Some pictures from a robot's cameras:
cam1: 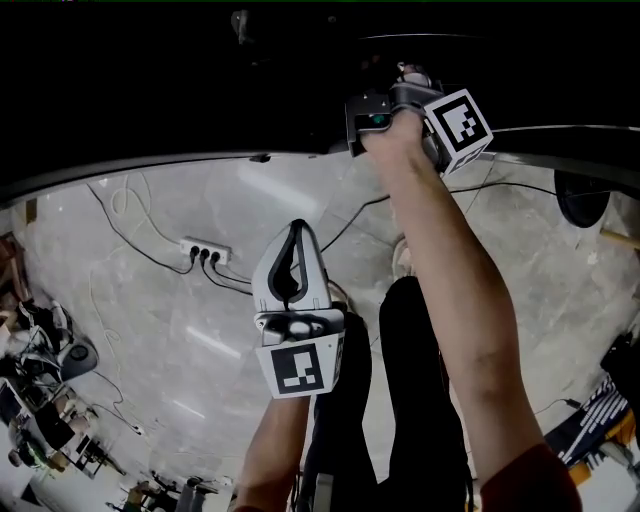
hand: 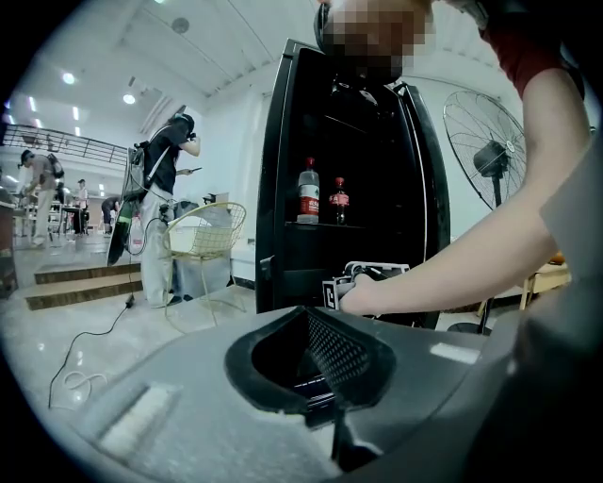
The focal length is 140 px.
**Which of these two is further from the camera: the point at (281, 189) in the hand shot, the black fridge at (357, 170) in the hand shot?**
black fridge at (357, 170) in the hand shot

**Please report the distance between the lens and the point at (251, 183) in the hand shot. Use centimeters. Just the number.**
154.1

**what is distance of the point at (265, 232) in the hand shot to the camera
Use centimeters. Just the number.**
17.5

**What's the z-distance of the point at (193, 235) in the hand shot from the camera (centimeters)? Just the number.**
59.7

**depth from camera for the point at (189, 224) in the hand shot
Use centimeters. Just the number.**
60.6

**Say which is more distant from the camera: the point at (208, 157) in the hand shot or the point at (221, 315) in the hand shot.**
point at (208, 157) in the hand shot

